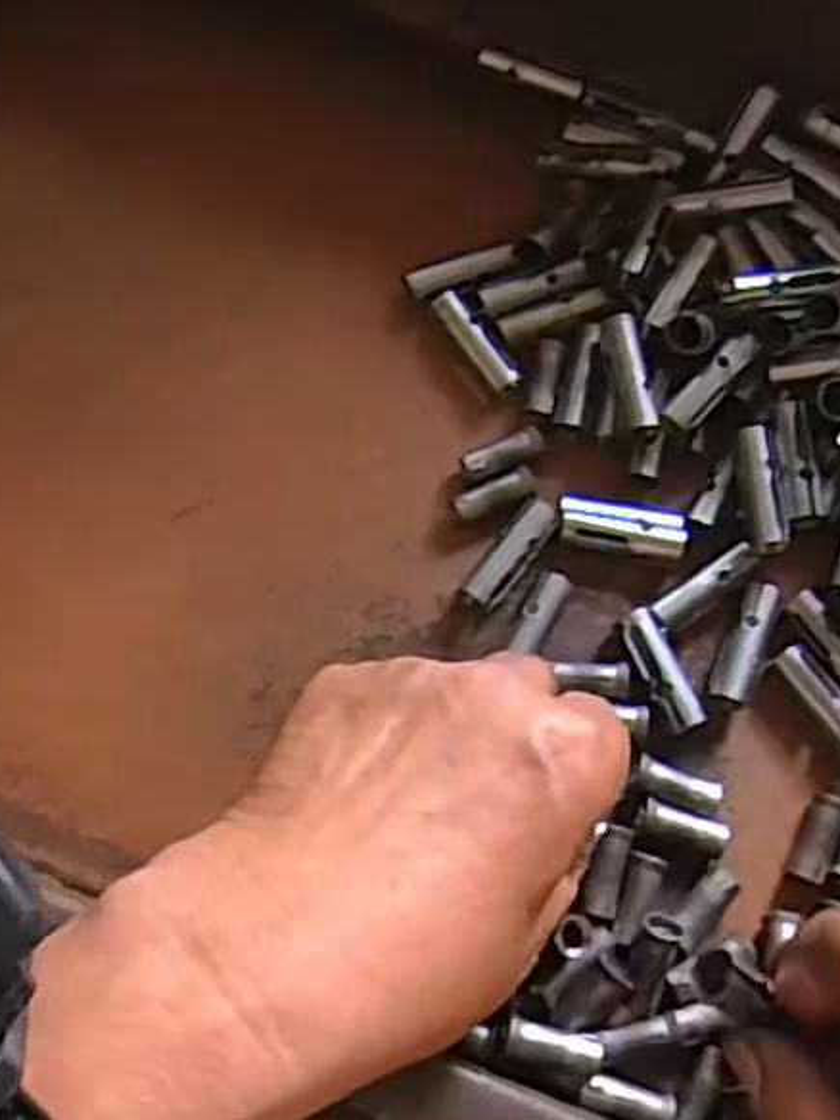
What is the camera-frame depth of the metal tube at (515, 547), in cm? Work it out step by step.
Edges: (553, 501), (472, 605)
Physical span across the line of sight ~ 3.9 cm
Span in pixels = sqrt((553 - 472)**2 + (605 - 501)**2) = 132 px
Focal length ~ 1180 px
Distance = focal length * physical span / span in pixels = 1180 * 3.9 / 132 = 34.9 cm
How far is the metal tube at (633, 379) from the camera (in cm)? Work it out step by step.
Edges: (614, 314), (643, 432)
Physical span across the line of sight ~ 3.7 cm
Span in pixels = sqrt((643 - 614)**2 + (432 - 314)**2) = 122 px
Distance = focal length * physical span / span in pixels = 1180 * 3.7 / 122 = 35.8 cm
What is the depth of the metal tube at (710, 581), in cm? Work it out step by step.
Edges: (657, 620), (756, 551)
Physical span across the line of sight ~ 3.6 cm
Span in pixels = sqrt((756 - 657)**2 + (620 - 551)**2) = 121 px
Distance = focal length * physical span / span in pixels = 1180 * 3.6 / 121 = 35.1 cm
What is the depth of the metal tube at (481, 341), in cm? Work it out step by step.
Edges: (439, 294), (512, 389)
Physical span across the line of sight ~ 3.7 cm
Span in pixels = sqrt((512 - 439)**2 + (389 - 294)**2) = 120 px
Distance = focal length * physical span / span in pixels = 1180 * 3.7 / 120 = 36.4 cm
